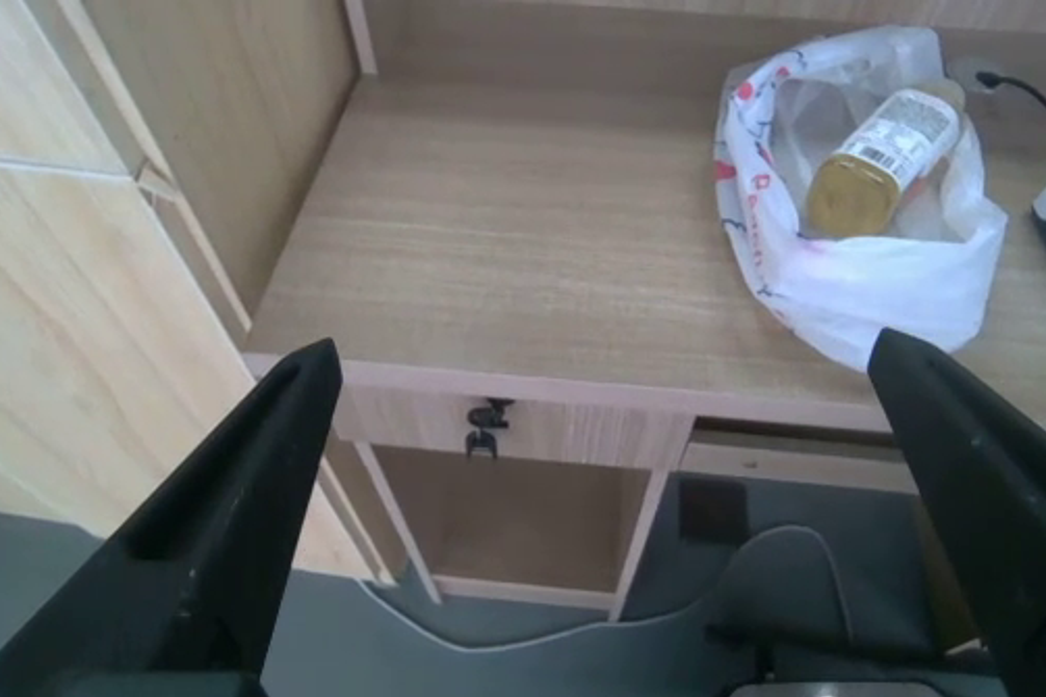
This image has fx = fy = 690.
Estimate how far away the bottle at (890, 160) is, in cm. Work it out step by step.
True size ~ 5.5 cm
Endpoints: (856, 132), (914, 180)
Apparent size = sqrt((914 - 856)**2 + (180 - 132)**2) = 75 px
Depth = focal length * true size / apparent size = 690 * 5.5 / 75 = 50.6 cm
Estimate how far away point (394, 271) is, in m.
0.513
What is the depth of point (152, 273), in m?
0.479
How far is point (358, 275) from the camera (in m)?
0.510
